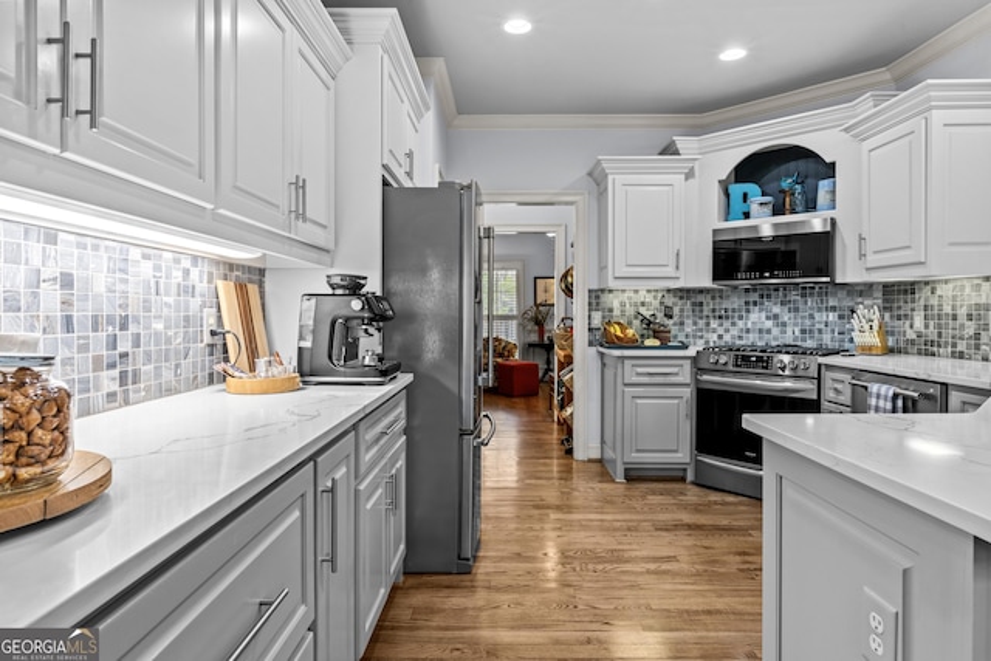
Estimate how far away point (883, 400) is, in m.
2.81
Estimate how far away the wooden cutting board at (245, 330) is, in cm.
230.5
